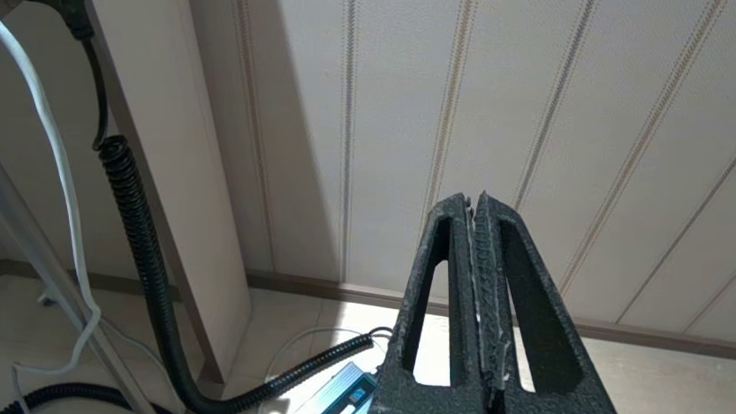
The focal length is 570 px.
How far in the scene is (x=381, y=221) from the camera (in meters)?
0.881

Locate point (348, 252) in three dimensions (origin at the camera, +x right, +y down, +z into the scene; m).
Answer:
(-0.031, 0.077, 0.960)

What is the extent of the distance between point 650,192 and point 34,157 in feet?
2.797

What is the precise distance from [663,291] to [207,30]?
745 millimetres

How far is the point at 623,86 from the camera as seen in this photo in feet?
1.975

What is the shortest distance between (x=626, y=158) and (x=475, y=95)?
0.667 feet

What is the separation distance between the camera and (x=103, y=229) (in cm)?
96.4

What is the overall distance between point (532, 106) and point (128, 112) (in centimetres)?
42.5

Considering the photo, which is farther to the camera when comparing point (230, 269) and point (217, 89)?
point (230, 269)

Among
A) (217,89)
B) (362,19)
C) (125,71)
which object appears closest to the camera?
(125,71)

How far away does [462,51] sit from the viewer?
629 millimetres

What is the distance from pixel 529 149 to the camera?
704mm

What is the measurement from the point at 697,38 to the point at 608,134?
0.146m

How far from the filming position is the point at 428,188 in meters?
0.804

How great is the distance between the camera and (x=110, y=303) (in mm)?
1057

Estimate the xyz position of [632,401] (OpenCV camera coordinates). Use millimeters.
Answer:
(444, 327, 895)

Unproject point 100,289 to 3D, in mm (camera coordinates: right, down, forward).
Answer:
(-488, 152, 1076)

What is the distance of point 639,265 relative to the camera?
2.650 ft

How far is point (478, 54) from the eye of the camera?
2.051 ft

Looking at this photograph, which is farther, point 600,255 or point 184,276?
point 600,255

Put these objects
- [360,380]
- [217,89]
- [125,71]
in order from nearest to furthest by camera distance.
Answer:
[125,71]
[217,89]
[360,380]

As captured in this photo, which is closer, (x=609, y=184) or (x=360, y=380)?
(x=609, y=184)

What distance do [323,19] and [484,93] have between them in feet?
0.656
